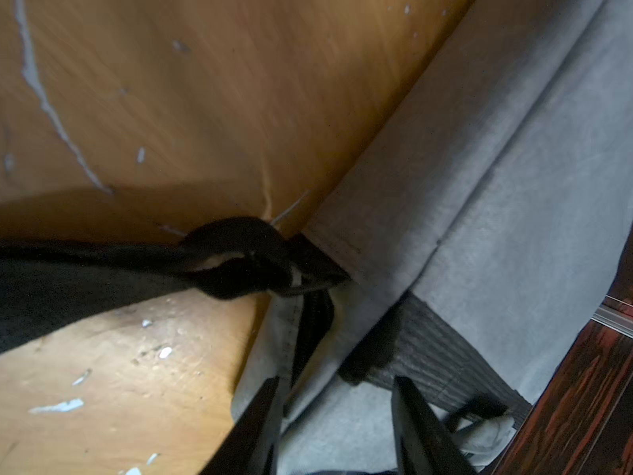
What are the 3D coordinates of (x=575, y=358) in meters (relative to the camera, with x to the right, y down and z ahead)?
(0.644, 0.282, 0.632)

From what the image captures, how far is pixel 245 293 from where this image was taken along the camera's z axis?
9.8cm

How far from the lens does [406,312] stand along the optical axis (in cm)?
9.8

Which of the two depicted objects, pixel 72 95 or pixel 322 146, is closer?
pixel 72 95

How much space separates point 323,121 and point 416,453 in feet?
0.346

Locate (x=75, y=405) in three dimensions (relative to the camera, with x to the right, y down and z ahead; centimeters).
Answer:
(-8.0, 5.2, 9.1)

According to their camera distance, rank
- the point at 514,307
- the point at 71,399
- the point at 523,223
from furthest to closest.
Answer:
the point at 514,307 > the point at 523,223 > the point at 71,399

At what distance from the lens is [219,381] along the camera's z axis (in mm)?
122

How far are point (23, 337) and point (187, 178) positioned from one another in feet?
0.198

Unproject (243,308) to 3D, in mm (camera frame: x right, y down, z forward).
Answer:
(-31, 29, 116)

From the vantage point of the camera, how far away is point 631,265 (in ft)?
1.656

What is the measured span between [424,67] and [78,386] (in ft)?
0.596

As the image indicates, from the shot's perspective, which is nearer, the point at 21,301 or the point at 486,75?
the point at 21,301

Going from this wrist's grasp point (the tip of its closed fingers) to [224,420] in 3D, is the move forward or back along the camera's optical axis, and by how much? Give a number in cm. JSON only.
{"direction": "forward", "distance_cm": 3.7}

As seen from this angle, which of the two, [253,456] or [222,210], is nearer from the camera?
[253,456]

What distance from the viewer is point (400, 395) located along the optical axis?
3.18 inches

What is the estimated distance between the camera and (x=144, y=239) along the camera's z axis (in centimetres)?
8.6

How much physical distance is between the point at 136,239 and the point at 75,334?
1.29 inches

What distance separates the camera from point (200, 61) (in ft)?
0.258

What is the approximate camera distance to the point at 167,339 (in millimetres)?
101

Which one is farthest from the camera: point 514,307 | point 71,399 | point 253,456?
point 514,307

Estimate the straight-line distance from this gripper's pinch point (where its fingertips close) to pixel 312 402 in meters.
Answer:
0.008

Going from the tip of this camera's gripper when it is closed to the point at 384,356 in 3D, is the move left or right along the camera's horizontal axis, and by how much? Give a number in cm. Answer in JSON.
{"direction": "right", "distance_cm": 2.2}

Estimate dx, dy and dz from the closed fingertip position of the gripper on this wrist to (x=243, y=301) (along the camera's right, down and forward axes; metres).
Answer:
(-0.035, -0.025, 0.019)

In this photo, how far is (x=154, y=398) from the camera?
10.7 cm

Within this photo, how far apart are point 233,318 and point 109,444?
6.0cm

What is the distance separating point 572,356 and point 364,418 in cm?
83.6
